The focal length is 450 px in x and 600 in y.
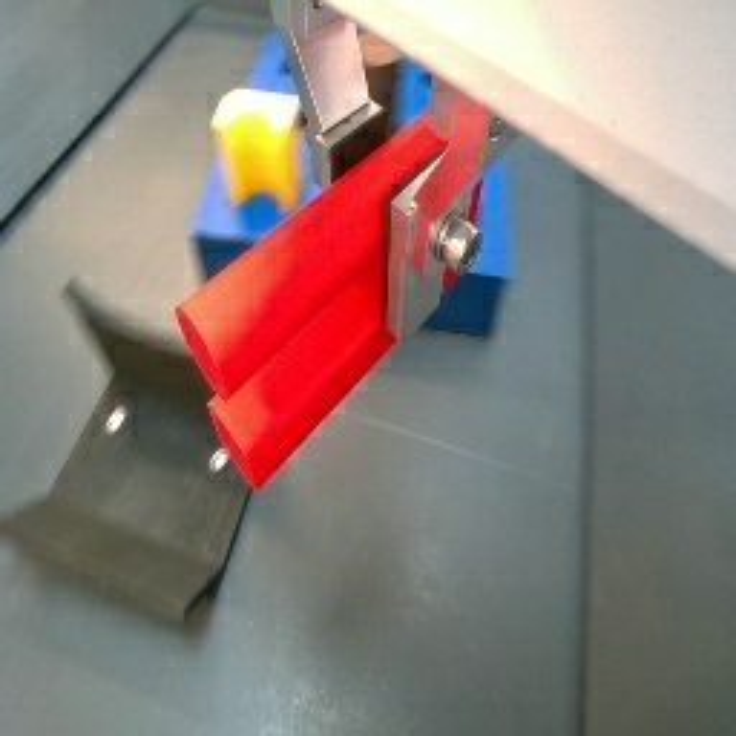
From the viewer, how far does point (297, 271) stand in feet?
0.368

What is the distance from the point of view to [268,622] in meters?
0.253

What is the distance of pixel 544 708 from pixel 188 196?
0.402 meters

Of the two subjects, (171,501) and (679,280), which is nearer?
(171,501)

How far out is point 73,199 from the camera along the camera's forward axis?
0.409m

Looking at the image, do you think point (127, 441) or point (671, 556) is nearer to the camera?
point (671, 556)

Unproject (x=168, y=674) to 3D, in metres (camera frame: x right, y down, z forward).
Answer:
(-0.104, 0.124, 0.240)

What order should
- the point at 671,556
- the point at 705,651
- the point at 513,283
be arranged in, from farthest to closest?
1. the point at 513,283
2. the point at 671,556
3. the point at 705,651

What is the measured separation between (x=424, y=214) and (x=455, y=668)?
8.02 inches

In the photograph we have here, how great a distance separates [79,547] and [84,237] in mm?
234

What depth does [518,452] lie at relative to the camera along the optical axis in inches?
11.92

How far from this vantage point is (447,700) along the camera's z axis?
238 mm

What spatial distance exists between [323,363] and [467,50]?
0.256 feet

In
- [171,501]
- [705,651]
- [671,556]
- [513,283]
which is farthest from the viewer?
[513,283]

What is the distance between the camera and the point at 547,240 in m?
0.396

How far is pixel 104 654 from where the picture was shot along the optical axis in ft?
0.801

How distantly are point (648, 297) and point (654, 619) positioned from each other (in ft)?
0.560

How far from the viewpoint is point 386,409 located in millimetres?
316

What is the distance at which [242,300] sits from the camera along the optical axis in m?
0.106

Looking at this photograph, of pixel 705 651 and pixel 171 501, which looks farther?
pixel 171 501

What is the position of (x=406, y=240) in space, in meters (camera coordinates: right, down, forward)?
(0.012, -0.025, 0.118)

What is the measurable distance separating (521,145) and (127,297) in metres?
0.388

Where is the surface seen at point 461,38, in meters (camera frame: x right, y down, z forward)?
(0.016, -0.040, 0.072)
